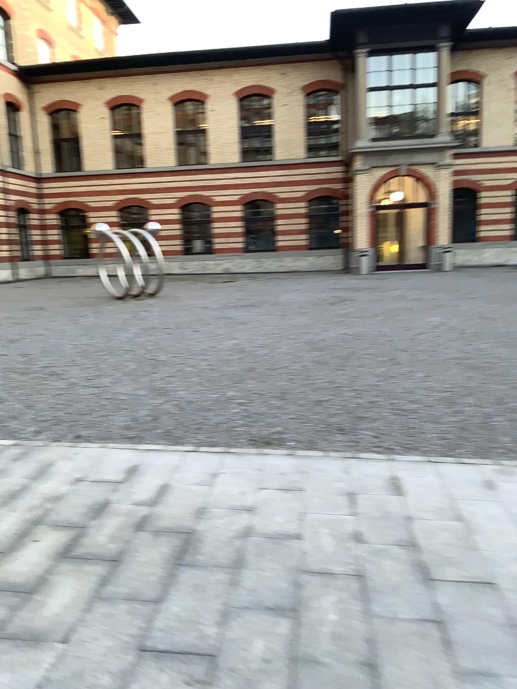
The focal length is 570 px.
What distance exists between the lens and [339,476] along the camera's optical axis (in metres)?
3.83

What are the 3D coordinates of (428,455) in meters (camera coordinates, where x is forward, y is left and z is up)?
(4.26, -1.27, -0.88)

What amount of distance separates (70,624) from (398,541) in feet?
5.35

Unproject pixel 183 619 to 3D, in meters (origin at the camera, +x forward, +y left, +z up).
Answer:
(2.37, 0.31, -1.17)

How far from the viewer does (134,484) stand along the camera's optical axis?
12.1ft

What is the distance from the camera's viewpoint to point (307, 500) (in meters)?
3.46

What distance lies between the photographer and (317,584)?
2.61 m

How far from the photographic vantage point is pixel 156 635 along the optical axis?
2.27m

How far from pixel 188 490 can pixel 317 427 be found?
153 cm

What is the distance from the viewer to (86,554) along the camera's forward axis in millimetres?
2859

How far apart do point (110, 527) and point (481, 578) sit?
1.90m

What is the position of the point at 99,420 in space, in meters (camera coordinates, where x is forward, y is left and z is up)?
(4.97, 1.37, -0.72)

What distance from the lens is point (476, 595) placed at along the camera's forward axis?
8.27 feet

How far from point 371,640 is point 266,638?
41cm

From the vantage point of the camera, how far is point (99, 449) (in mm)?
4340

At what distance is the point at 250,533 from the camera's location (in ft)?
10.1
